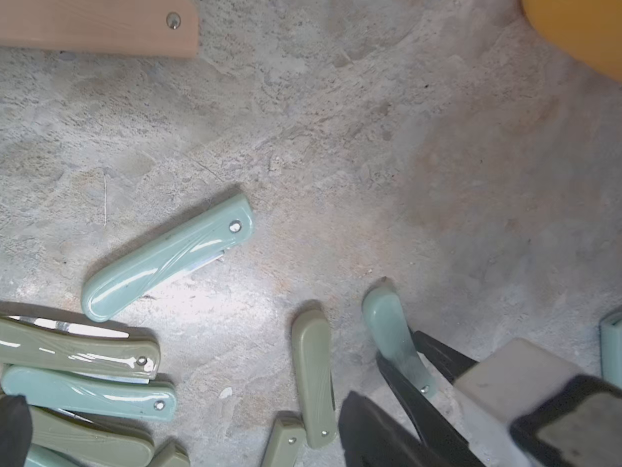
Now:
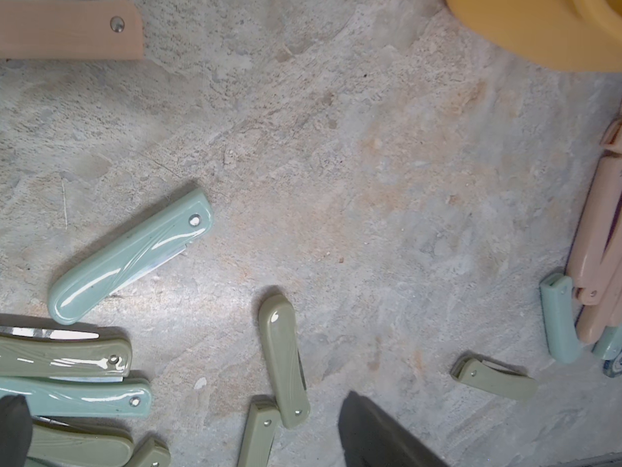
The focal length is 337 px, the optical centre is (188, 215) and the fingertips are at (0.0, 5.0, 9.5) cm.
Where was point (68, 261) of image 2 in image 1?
[104, 258]
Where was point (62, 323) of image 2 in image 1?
[94, 319]
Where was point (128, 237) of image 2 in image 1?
[166, 238]
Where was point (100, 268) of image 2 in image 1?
[136, 267]
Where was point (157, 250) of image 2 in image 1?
[194, 254]
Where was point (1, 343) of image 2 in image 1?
[34, 334]
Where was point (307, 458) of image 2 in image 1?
out of view
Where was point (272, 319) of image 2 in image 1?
[306, 334]
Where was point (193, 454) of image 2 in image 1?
[213, 464]
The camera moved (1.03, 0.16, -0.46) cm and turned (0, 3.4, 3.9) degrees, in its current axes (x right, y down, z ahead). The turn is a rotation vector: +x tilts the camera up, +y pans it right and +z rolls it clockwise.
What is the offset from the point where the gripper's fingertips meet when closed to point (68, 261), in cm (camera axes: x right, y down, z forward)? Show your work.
Same point in image 1: (104, 258)
Lens distortion: small
With the camera's turn undone = (104, 258) rotated by (0, -3.4, -3.9) degrees = (86, 265)
Shift in x = 86 - 68 = 18 px
Pixels from centre = 86 - 188 = -102 px
Depth = (focal length · move right - pixels from centre · move ahead) / shift = (337 · 1.03 - (-102) · (-0.46)) / 18 = (347.11 - 46.92) / 18 = 300.19 / 18 = 16.7 cm
Right of the camera ≈ -5.9 cm
Down from the camera ≈ 2.1 cm
Offset = (right, down, depth) - fingertips = (-5.9, 2.1, 16.7) - (0.0, 5.0, 9.5) = (-5.9, -2.9, 7.2) cm
Would closing now pinch that exact spot? no
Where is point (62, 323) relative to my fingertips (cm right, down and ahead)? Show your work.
Same point in image 1: (94, 319)
Lens distortion: small, but non-square pixels can throw off triangulation
Depth ≈ 17.1 cm
Right of the camera ≈ -6.3 cm
Down from the camera ≈ 5.1 cm
Offset = (right, down, depth) - fingertips = (-6.3, 5.1, 17.1) - (0.0, 5.0, 9.5) = (-6.3, 0.1, 7.6) cm
Would closing now pinch that exact spot? no
